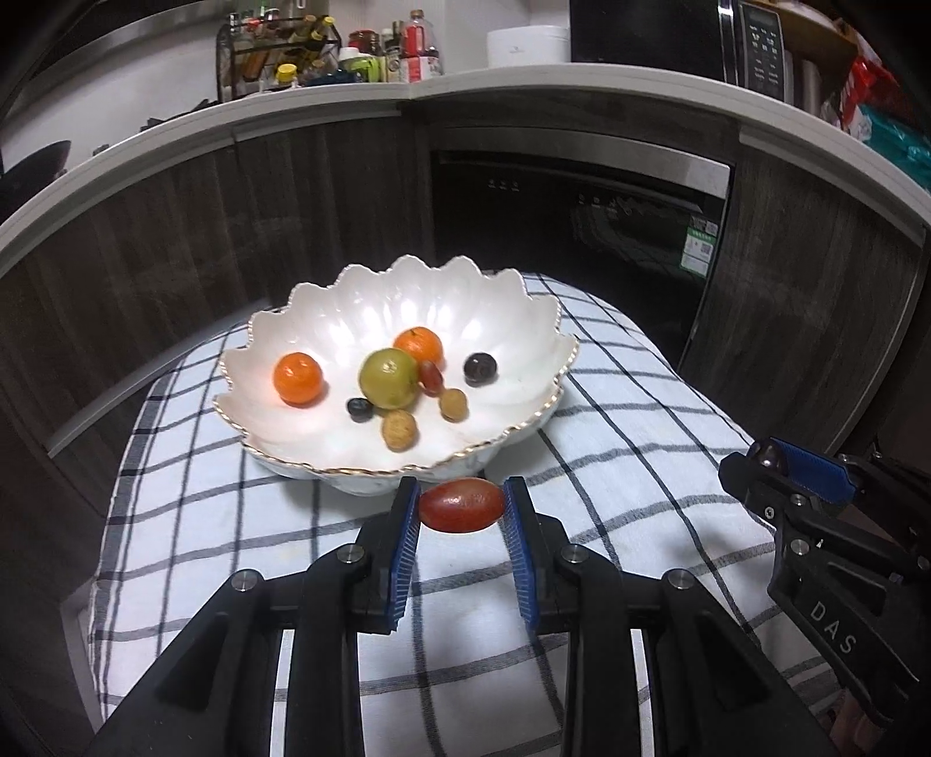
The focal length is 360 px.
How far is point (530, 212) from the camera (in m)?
0.575
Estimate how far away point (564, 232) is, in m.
0.550
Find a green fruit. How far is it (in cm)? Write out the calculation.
Position in the image: (389, 371)
Edge pixels: (358, 378), (417, 378)
Apparent size = 417 - 358 = 59 px
Physical size ≈ 4.5 cm
Distance = focal length · physical size / apparent size = 360 · 4.5 / 59 = 27.5 cm
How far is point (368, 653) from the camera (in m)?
0.153
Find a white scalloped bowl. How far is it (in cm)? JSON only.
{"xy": [473, 311], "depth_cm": 35.7}
